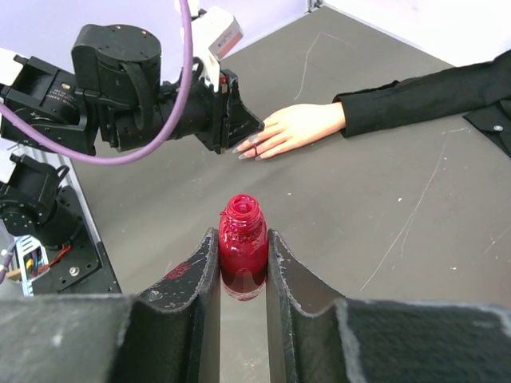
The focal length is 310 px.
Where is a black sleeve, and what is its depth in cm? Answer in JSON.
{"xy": [453, 91], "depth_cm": 50.4}
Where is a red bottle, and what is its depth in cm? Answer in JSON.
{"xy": [242, 230], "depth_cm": 11.3}
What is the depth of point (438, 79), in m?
0.511
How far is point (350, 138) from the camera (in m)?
0.533
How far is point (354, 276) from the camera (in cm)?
40.3
